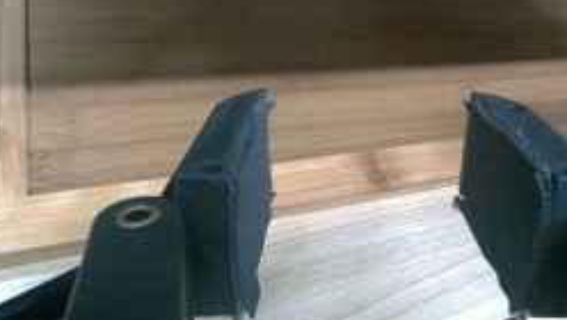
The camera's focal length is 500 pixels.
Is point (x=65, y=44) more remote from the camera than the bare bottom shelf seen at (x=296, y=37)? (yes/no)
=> No.
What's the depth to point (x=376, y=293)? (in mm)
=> Around 192 mm.
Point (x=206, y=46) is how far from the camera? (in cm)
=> It's 25.3 cm away.
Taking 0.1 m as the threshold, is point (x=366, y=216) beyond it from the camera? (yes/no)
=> Yes.
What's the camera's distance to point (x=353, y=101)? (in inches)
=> I'd estimate 9.9 in.
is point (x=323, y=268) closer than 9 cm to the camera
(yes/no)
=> No.
